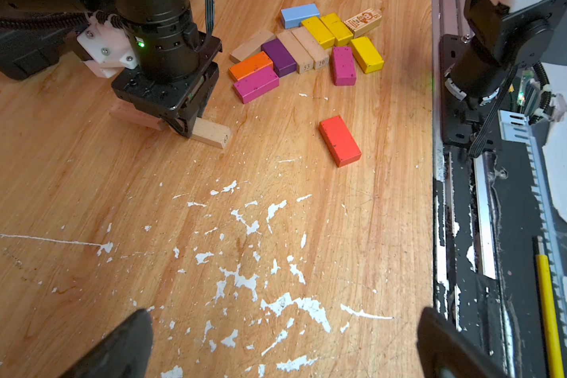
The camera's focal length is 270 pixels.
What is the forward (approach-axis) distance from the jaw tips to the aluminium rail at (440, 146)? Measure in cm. Around 26.4 centimeters.
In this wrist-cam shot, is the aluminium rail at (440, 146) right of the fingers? Yes.
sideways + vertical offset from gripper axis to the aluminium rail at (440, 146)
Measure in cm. Right: 20.4 centimeters, then down: 4.6 centimeters.
